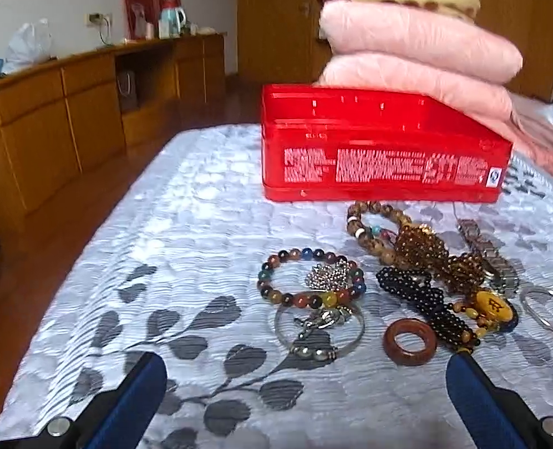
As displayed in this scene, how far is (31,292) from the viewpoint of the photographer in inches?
34.75

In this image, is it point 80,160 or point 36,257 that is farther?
point 80,160

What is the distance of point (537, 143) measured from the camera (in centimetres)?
75.5

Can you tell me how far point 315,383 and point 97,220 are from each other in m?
1.284

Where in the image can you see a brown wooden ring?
[409,341]

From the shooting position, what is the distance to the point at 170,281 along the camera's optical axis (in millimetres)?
211

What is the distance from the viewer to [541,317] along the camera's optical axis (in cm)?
17.0

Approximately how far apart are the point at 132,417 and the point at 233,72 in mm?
4280

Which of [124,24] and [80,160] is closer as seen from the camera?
[80,160]

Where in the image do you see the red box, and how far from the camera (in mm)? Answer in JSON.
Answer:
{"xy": [383, 159], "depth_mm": 275}

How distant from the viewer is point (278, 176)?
28.3 centimetres

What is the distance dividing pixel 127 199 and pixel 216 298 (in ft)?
0.570

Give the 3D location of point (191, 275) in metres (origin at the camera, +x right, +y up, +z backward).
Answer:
(-0.056, -0.032, -0.215)

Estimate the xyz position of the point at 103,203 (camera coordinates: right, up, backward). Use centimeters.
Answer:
(-73.0, 10.3, -131.0)

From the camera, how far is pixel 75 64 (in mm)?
1279

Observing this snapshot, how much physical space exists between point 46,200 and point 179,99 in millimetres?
1227

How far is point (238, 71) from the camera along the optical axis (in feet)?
13.098

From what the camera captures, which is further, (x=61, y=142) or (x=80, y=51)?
(x=80, y=51)

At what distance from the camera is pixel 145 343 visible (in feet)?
0.546
